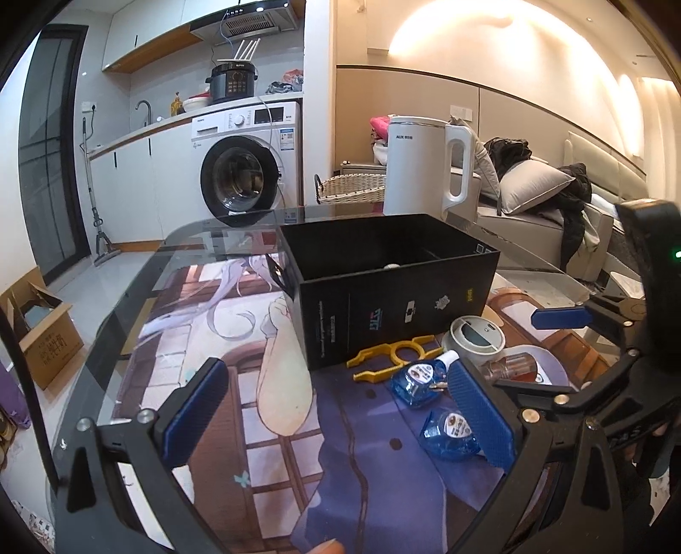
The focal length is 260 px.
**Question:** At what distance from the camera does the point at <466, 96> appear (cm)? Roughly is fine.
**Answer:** Roughly 135 centimetres from the viewpoint.

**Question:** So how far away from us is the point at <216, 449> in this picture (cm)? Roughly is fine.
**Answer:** 12 centimetres.

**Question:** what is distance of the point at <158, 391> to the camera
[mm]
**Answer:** Around 151 millimetres.

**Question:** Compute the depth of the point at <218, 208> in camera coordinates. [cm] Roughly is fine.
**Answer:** Around 126 centimetres.

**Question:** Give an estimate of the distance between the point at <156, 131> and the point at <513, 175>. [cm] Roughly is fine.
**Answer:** Just about 213 centimetres.

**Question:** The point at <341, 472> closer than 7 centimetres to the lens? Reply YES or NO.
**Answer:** NO

